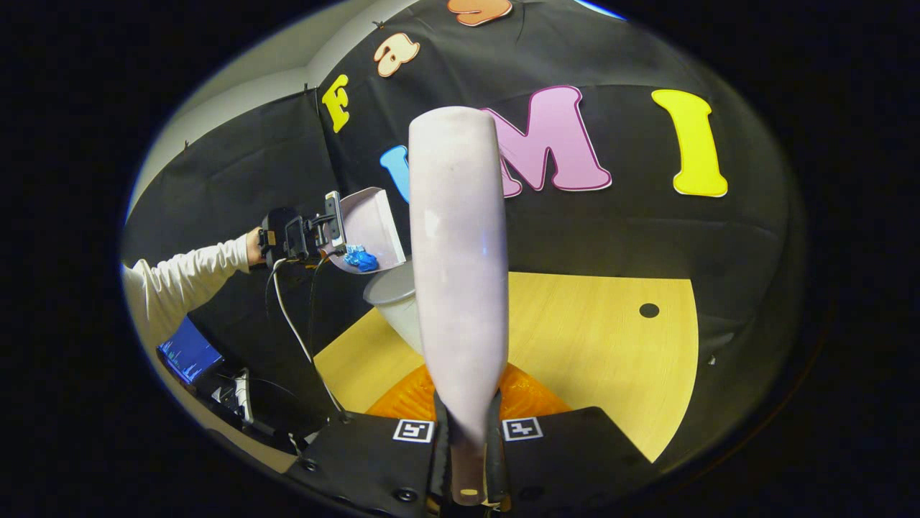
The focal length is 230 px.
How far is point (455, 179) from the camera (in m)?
0.081
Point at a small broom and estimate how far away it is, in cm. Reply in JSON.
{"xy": [461, 273], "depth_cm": 8.5}
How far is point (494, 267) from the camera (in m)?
0.088
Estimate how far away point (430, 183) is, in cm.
8.3
